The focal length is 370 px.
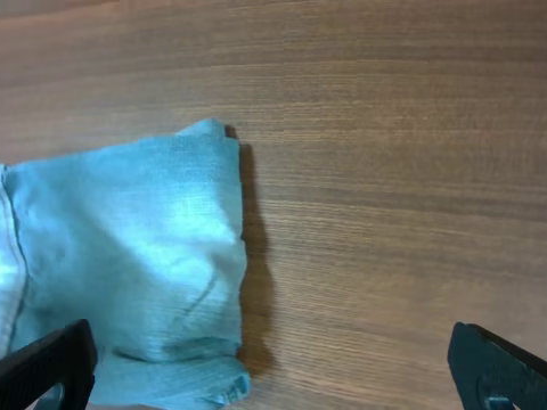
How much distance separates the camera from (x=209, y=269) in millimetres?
287

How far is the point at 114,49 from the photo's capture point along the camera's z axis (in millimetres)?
417

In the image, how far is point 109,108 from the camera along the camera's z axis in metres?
0.404

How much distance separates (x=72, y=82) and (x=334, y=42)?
0.302m

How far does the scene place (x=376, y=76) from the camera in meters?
0.320

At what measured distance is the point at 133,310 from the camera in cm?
29.8

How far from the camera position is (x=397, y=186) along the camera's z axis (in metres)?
0.299

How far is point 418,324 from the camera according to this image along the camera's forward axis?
0.276m

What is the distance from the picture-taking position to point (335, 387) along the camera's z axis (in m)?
0.286

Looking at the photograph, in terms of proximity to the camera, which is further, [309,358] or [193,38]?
[193,38]

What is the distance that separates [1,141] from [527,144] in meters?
0.547

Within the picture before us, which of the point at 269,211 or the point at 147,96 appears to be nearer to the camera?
the point at 269,211

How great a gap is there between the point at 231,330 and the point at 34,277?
0.645 ft

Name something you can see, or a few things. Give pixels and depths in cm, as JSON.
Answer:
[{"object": "shorts", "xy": [125, 251], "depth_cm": 32.5}]

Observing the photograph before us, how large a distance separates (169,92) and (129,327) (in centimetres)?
23.2

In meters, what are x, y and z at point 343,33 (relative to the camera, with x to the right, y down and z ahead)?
(0.064, -0.158, 0.336)

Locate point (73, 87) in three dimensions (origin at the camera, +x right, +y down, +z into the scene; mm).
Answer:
(-230, -136, 426)

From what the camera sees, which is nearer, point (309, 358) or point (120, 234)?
point (309, 358)
